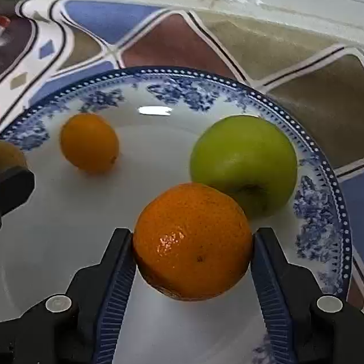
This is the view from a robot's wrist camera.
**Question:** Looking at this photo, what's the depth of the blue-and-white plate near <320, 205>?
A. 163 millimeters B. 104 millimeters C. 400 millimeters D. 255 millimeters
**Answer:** A

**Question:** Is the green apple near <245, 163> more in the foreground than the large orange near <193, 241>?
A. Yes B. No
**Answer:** B

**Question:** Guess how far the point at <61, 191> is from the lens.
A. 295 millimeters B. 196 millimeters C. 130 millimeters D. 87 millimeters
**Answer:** B

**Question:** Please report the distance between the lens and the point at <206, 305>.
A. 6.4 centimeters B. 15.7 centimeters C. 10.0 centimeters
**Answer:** B

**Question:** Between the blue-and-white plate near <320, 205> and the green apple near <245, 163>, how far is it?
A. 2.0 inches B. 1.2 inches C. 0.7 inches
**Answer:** A

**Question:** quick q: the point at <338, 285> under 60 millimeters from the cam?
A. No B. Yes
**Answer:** A

